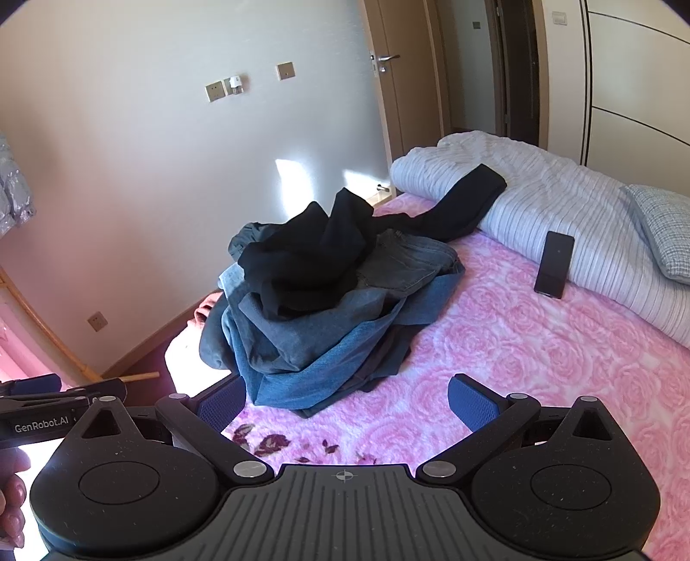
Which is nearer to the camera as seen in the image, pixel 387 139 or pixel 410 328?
pixel 410 328

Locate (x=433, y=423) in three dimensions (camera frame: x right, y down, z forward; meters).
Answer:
(0.160, 0.210, 0.474)

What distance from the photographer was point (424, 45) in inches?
47.23

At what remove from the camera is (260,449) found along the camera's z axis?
48.6cm

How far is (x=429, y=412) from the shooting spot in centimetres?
48.9

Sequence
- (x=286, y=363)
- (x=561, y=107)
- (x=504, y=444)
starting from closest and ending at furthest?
(x=504, y=444) < (x=286, y=363) < (x=561, y=107)

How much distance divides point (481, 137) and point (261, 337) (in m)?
0.946

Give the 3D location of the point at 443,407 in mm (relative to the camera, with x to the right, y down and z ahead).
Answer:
(182, 189, 491)

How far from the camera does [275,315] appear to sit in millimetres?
454

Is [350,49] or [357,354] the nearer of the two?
[357,354]

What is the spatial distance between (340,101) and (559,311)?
124.5 centimetres

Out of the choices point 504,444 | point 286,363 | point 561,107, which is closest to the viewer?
point 504,444

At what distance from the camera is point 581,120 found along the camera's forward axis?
101.1cm

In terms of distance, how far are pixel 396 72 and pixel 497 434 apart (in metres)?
1.543

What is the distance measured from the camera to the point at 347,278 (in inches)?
21.05

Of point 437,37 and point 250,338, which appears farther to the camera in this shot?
point 437,37

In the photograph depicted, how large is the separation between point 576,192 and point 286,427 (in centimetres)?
89.3

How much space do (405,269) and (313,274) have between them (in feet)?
0.710

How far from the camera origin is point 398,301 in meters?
0.529

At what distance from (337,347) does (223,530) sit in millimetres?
438

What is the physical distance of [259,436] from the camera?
1.653ft

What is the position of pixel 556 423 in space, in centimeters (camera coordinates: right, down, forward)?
(6.4, 3.8, 7.1)

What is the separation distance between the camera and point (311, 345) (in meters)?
0.463
